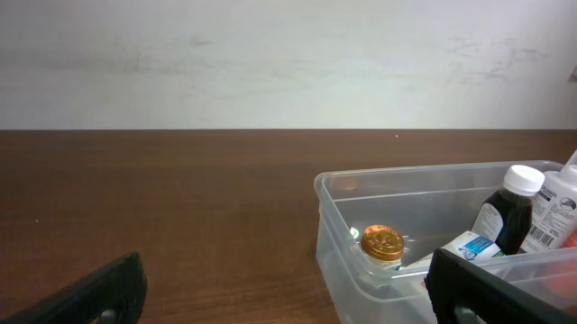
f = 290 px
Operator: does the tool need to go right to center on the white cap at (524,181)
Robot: Yep
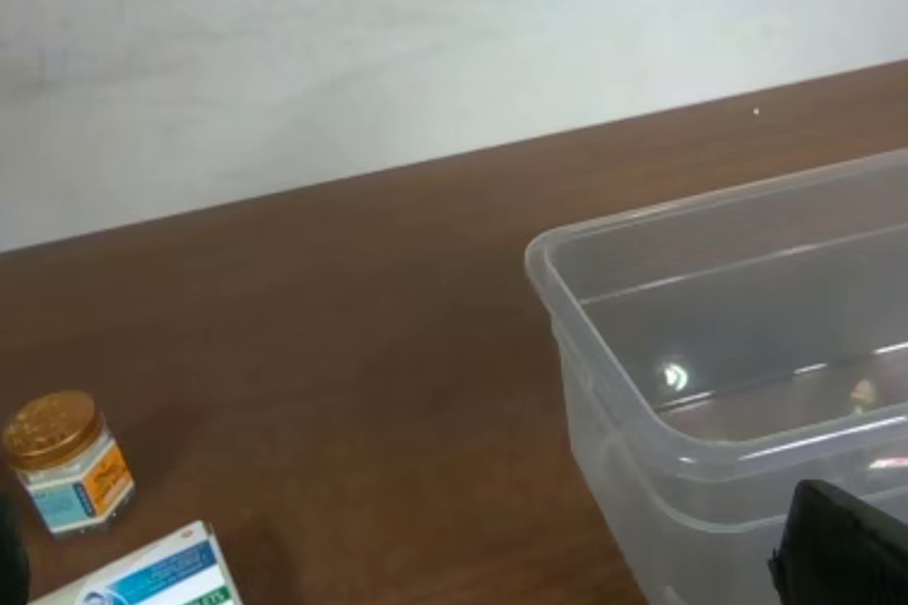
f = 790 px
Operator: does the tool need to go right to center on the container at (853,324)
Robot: Yep
